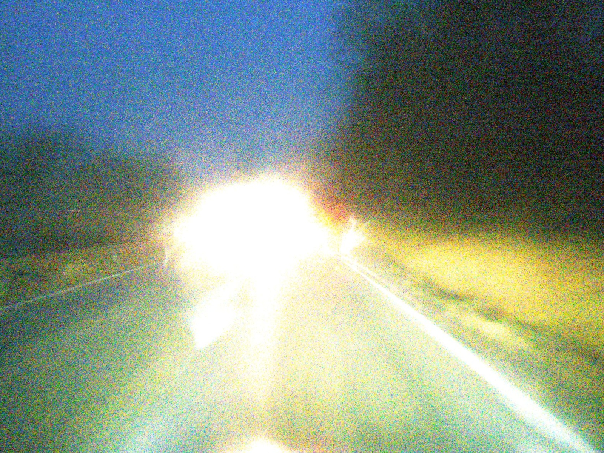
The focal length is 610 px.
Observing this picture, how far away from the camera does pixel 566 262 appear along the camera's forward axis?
1115 cm

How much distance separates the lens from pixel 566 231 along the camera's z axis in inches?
508

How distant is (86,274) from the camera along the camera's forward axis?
683 inches

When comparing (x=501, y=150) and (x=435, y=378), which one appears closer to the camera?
(x=435, y=378)

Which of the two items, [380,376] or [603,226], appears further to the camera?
[603,226]

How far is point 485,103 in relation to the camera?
24.2m

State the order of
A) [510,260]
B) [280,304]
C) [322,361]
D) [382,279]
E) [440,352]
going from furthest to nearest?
[382,279]
[510,260]
[280,304]
[440,352]
[322,361]

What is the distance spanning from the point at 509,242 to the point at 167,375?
10.9 m

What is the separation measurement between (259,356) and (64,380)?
2.08 meters

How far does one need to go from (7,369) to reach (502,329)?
19.1 feet

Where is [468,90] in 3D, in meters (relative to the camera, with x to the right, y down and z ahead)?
(7.46, -5.79, 27.05)

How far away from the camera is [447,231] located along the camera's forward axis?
836 inches

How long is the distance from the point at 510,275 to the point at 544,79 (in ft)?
30.5

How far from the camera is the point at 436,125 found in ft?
86.0

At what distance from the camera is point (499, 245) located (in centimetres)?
1536

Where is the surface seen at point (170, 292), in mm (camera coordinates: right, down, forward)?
(-2798, 1352, 13100)

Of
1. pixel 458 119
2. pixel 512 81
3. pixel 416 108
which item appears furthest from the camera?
pixel 416 108

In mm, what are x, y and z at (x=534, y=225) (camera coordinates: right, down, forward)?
(5891, -26, 15278)

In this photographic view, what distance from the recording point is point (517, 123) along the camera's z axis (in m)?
18.9

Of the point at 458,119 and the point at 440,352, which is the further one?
the point at 458,119

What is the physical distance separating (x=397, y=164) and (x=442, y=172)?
13984 millimetres

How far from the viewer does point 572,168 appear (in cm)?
1519

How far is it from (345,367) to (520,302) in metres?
4.88
